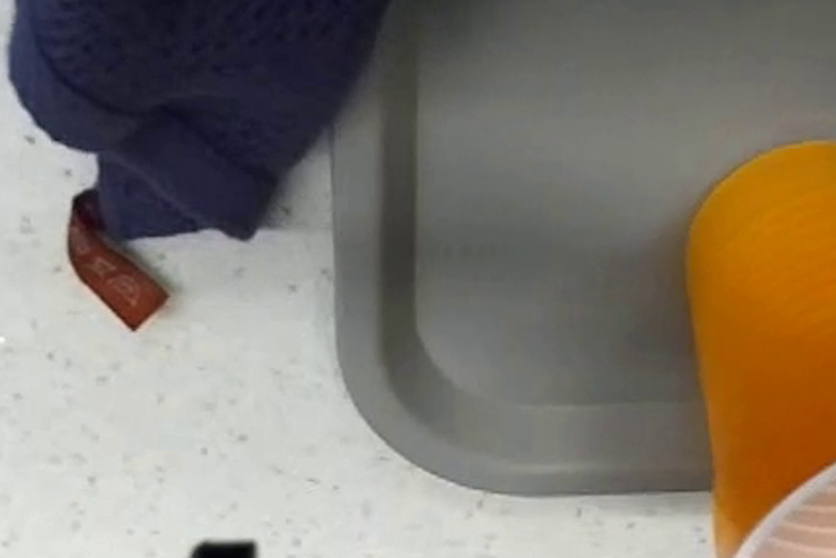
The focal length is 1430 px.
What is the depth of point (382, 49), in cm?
31.0
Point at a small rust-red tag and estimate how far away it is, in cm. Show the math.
Position in the image: (116, 277)
Edge pixels: (71, 215), (148, 319)
Size in pixels = sqrt((148 - 71)**2 + (319 - 215)**2) = 129 px
Actual size ~ 3.2 cm
Distance from the camera = focal length * actual size / size in pixels = 1430 * 3.2 / 129 = 35.5 cm
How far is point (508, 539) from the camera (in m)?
0.431
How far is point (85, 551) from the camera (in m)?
0.425
